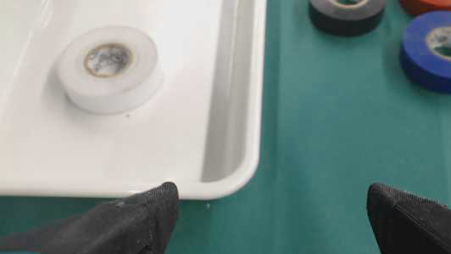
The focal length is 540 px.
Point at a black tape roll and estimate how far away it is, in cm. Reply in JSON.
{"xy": [347, 2], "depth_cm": 47.6}
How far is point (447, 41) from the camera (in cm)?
44.3
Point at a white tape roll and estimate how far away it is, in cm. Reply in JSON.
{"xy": [110, 71], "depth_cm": 41.4}
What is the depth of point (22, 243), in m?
0.106
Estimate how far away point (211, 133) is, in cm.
40.3
